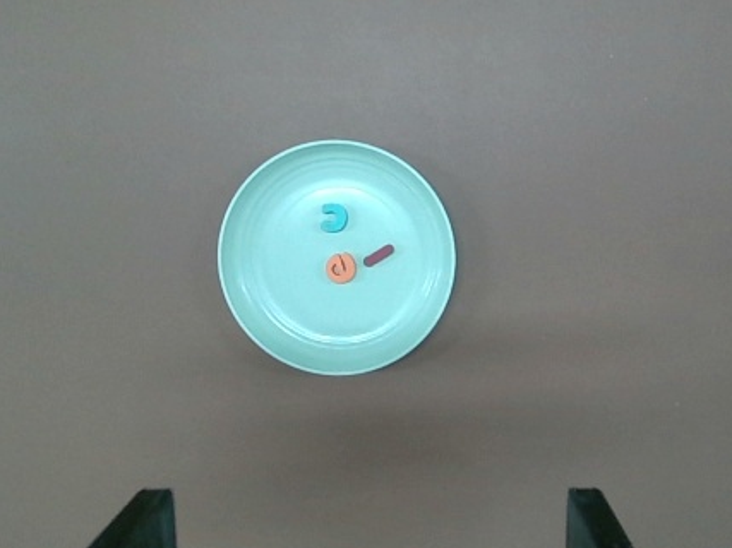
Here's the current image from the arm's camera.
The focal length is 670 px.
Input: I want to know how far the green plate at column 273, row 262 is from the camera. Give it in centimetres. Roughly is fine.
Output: Roughly 58 centimetres from the viewpoint.
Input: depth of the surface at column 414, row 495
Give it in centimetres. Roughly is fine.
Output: Its depth is about 60 centimetres.
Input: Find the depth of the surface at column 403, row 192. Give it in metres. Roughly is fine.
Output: Its depth is about 0.56 metres.
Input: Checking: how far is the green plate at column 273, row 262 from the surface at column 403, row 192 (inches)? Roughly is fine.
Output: 5 inches
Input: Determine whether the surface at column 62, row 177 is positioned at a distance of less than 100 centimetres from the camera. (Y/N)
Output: Y
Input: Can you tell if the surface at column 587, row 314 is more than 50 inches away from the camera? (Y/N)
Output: N
